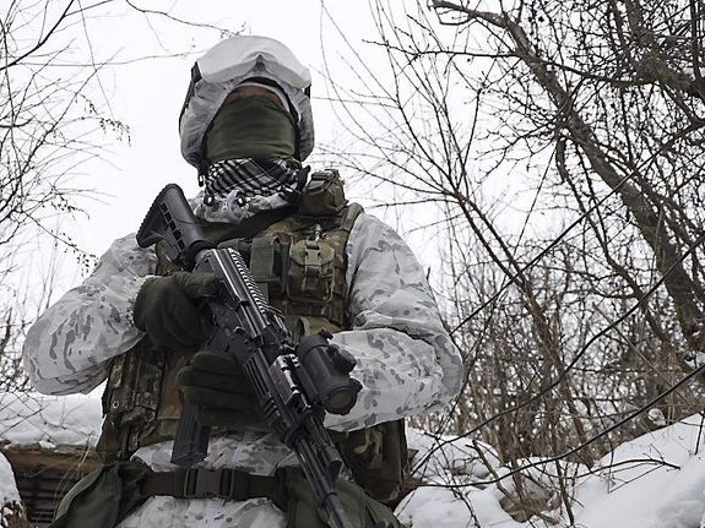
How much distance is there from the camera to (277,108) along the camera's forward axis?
228 cm

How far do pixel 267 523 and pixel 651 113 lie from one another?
9.92 feet

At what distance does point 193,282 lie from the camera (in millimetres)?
1794

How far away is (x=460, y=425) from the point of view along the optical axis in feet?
17.5

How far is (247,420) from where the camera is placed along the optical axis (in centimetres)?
177

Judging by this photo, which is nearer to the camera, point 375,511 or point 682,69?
point 375,511

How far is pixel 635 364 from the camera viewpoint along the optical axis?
15.9ft

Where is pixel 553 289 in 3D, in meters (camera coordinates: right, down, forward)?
(1.08, 0.14, 5.29)

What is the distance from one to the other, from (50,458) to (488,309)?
2609mm

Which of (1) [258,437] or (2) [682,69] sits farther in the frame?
(2) [682,69]

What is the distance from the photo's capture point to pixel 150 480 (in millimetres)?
1823

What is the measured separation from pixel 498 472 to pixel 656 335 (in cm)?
101

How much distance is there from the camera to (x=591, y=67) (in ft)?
12.7

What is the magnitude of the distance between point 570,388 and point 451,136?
1.41m

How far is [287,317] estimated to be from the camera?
196 cm

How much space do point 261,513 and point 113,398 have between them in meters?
0.43

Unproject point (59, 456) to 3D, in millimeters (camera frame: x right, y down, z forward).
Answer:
(-1681, 1103, 5440)

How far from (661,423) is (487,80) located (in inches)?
72.5

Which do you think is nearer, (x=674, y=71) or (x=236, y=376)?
(x=236, y=376)

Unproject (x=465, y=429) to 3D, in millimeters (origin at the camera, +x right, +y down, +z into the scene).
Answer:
(606, 892, 5207)

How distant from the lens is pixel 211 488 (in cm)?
175
